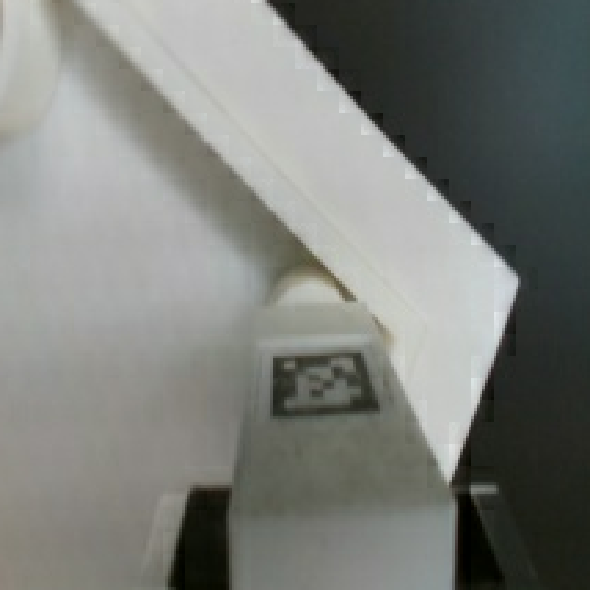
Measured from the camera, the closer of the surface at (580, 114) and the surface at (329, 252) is the surface at (329, 252).
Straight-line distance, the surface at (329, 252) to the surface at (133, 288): 2.8 inches.
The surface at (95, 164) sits 5.8 inches from the camera.
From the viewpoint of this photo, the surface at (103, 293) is 5.9 inches away.
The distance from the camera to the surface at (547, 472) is 6.3 inches.
